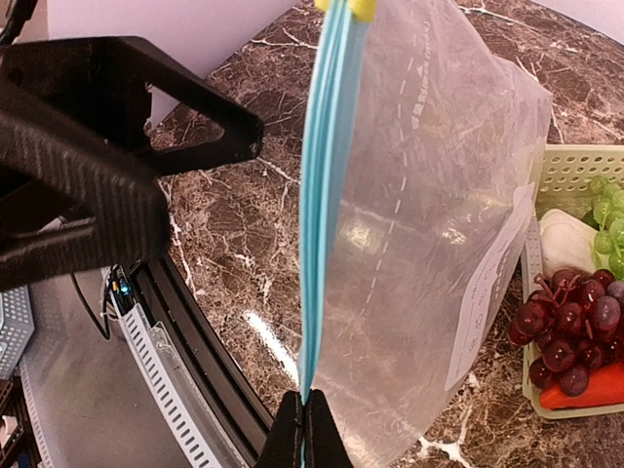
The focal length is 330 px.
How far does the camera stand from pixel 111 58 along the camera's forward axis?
0.100m

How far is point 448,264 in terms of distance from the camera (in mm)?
296

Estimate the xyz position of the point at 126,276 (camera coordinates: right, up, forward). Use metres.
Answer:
(-0.270, -0.063, 0.459)

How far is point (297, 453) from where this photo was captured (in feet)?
0.213

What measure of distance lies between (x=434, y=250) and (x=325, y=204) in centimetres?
27.3

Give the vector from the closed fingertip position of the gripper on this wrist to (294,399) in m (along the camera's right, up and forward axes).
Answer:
(-0.003, 0.006, -0.009)

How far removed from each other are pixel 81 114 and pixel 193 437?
1.168ft

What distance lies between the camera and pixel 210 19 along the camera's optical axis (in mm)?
547

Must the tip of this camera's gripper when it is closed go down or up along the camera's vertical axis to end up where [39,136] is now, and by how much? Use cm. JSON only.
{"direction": "up", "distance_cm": 7.1}

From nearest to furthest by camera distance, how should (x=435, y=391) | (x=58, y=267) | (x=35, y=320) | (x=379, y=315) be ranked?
1. (x=58, y=267)
2. (x=435, y=391)
3. (x=379, y=315)
4. (x=35, y=320)

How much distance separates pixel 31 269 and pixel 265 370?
29.5 cm

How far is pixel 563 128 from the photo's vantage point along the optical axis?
0.966ft

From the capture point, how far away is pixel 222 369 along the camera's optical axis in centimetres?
34.5

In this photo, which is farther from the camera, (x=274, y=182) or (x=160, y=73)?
(x=274, y=182)

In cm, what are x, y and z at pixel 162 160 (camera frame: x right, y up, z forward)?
(-5.4, 2.9, 11.9)

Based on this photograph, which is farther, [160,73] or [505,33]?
[505,33]

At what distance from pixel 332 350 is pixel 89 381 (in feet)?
1.291

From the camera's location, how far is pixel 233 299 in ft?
1.228

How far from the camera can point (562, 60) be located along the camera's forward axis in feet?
1.052

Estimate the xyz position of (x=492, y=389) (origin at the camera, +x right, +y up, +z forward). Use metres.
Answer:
(0.167, -0.136, 0.240)

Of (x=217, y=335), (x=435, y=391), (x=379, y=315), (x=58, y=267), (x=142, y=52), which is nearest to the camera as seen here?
(x=58, y=267)

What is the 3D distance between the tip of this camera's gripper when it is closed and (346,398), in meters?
0.219

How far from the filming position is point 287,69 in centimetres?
50.1

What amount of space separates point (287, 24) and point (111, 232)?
0.648 m

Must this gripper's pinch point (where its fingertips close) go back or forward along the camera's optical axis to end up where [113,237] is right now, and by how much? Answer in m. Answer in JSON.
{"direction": "back", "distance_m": 0.031}

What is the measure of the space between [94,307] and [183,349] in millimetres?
218

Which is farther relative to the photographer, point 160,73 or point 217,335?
point 217,335
